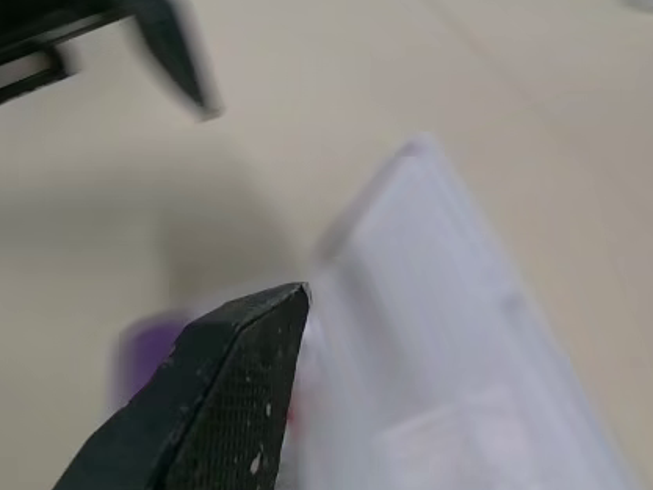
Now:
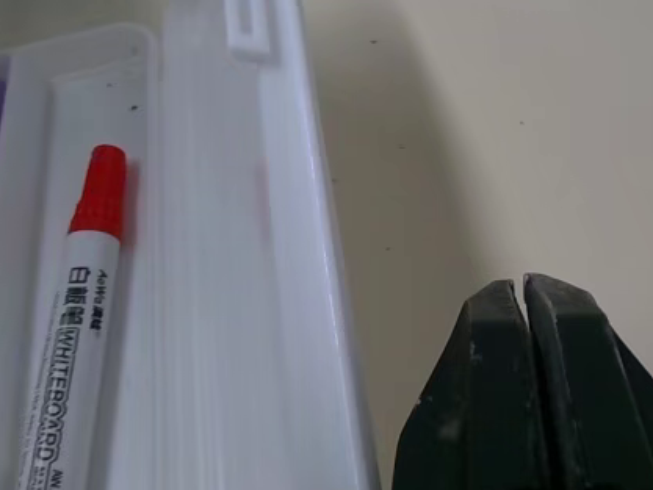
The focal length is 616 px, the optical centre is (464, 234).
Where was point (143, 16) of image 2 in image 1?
[287, 270]
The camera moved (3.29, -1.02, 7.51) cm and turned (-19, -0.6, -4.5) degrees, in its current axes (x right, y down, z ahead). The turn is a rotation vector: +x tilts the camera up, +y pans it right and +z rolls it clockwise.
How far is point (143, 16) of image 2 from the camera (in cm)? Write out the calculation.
Same point in image 1: (287, 270)
Lens distortion: too large to triangulate
Depth by eye: about 21.2 cm
